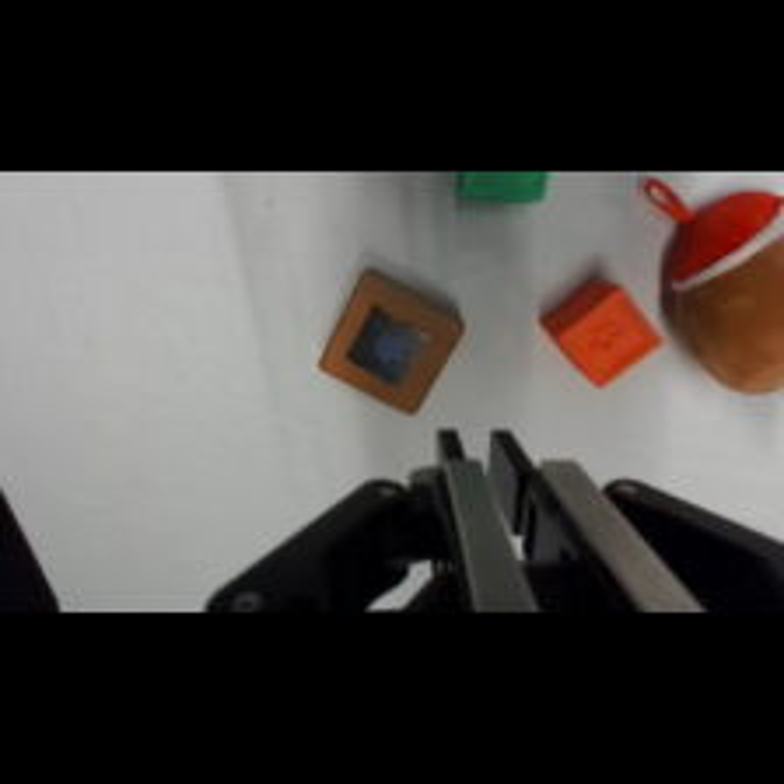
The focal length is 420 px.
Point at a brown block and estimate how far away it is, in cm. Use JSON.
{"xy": [390, 341], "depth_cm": 33.6}
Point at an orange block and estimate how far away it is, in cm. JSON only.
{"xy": [600, 327], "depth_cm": 31.3}
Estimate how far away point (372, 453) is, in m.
0.41
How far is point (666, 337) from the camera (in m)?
0.36
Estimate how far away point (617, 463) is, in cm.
40.4
